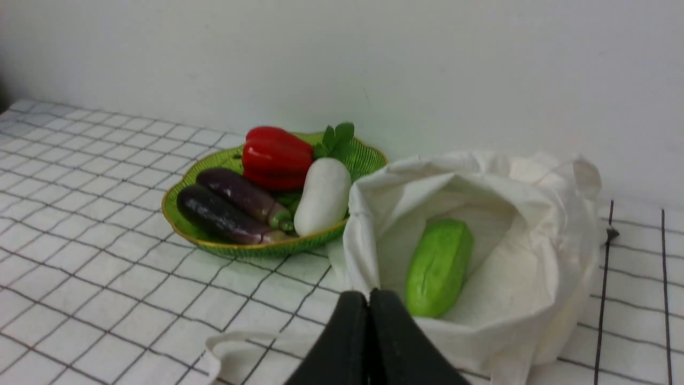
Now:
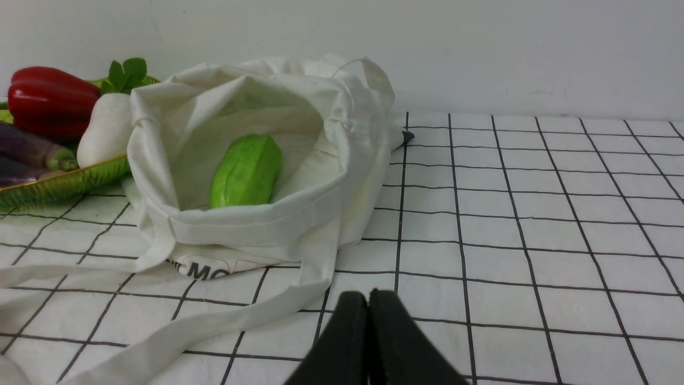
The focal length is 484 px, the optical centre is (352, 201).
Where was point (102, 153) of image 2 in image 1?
[316, 225]
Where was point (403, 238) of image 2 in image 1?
[601, 367]
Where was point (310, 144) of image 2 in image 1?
[501, 227]
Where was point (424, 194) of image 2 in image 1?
[628, 314]
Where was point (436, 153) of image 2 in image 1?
[644, 261]
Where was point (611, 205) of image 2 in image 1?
out of view
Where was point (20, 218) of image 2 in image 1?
[243, 266]
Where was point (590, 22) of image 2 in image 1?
out of view
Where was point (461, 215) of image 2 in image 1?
[673, 351]
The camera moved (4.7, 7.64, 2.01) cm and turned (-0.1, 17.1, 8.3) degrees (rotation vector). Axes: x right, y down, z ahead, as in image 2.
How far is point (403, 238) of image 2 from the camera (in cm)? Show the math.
In image 1: (601, 367)
Lens distortion: small
Corrected for the turn = (601, 367) rotated by (0.1, -17.1, -8.3) degrees = (457, 325)
Parallax in y = 325 − 238 = 87 px
Pixels from centre = 325 − 201 = 124 px
Depth = (focal length × move down − pixels from centre × move ahead) / parallax = (484 × 7.64 − 124 × 2.01) / 87 = (3697.76 − 249.24) / 87 = 3448.52 / 87 = 39.6 cm
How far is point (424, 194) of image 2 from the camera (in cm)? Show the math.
In image 1: (628, 314)
Lens distortion: small
Corrected for the turn = (628, 314) rotated by (0.1, -17.1, -8.3) degrees = (472, 274)
Parallax in y = 274 − 194 = 80 px
Pixels from centre = 274 − 201 = 73 px
Depth = (focal length × move down − pixels from centre × move ahead) / parallax = (484 × 7.64 − 73 × 2.01) / 80 = (3697.76 − 146.73) / 80 = 3551.03 / 80 = 44.4 cm
